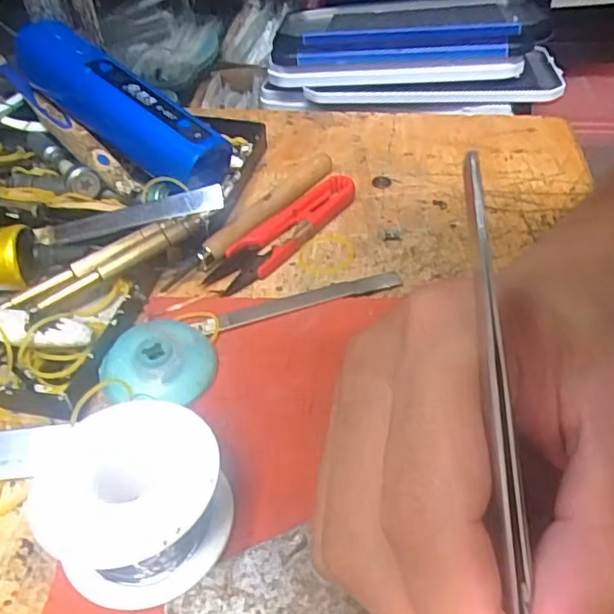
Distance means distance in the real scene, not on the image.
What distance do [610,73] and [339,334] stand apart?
38.8cm

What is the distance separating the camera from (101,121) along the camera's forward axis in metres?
0.32

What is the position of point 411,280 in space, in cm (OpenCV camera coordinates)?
(4.9, -1.2, 28.0)

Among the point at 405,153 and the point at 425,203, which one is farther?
the point at 405,153

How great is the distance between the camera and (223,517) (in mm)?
193

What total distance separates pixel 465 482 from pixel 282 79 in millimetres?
351

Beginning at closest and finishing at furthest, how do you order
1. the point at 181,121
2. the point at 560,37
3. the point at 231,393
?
the point at 231,393, the point at 181,121, the point at 560,37

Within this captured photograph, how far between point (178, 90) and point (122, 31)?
0.301ft

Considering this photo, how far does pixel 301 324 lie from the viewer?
0.26 meters

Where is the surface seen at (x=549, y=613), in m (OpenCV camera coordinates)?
(0.047, 0.059, 0.115)

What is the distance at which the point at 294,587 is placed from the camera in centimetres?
17.7

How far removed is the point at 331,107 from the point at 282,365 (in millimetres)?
230

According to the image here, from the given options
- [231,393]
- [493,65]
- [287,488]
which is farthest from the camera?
[493,65]

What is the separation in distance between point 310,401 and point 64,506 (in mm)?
93

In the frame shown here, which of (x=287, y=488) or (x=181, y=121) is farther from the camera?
(x=181, y=121)

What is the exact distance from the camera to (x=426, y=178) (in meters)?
0.34

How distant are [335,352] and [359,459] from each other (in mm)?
106

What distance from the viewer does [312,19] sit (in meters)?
0.45

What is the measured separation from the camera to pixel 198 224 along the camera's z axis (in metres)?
0.28

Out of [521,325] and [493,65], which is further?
[493,65]

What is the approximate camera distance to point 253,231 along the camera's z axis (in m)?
0.30

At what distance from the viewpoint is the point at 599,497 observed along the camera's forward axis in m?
0.13

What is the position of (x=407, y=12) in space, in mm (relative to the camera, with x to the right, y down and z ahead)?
(75, -218, 441)
